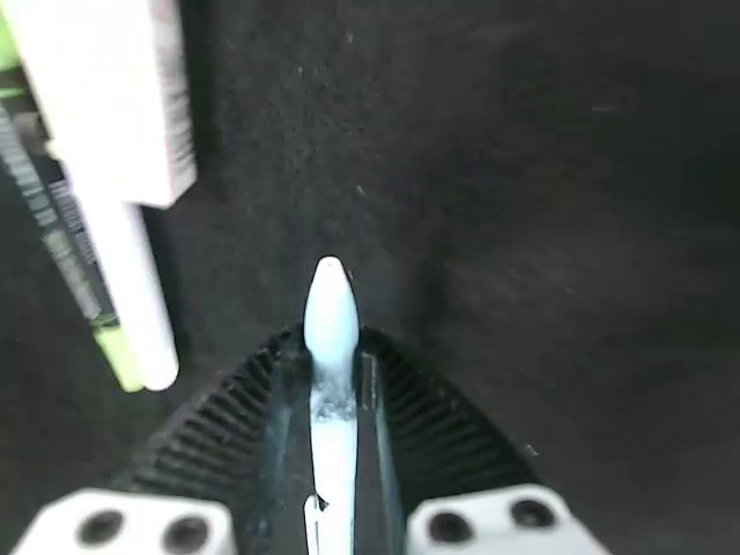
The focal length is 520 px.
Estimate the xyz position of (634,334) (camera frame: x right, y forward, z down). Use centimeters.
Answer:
(7.4, 15.5, 1.7)

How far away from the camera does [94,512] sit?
0.076 m

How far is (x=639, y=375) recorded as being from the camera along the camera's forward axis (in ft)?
0.539

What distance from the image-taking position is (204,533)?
75mm

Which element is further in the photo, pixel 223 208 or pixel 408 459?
pixel 223 208

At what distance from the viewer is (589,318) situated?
153 millimetres

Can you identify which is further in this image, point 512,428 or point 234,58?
point 512,428

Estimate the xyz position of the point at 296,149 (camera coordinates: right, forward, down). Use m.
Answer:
(-0.022, 0.130, -0.032)

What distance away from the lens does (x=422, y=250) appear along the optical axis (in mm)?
144

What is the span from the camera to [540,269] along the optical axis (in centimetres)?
14.5

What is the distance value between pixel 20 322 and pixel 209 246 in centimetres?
8.0

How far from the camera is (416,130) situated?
125 mm

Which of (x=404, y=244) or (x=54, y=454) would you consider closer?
(x=404, y=244)

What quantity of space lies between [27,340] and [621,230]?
7.57 inches

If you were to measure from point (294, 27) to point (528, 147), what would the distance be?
2.37 inches

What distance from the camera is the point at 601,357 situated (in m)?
0.162

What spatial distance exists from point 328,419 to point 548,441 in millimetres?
91

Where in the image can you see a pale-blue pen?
(332, 301)
